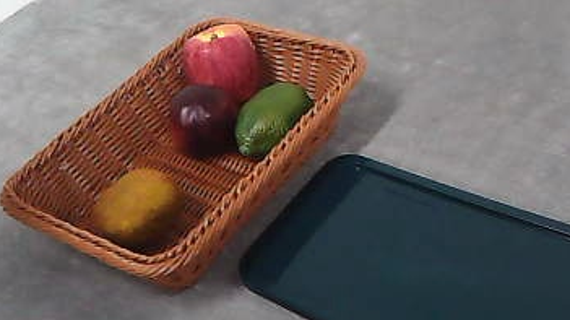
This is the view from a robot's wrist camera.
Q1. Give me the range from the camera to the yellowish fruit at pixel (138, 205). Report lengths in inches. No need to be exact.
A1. 22 in

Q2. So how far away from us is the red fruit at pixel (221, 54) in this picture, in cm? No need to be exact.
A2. 65 cm

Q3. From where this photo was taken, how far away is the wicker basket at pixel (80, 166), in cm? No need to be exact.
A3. 63 cm

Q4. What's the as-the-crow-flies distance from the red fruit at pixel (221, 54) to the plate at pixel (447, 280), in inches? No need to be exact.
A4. 11 in

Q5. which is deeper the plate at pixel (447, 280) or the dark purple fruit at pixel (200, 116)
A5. the dark purple fruit

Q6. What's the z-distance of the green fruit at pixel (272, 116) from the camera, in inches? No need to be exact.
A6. 24 in

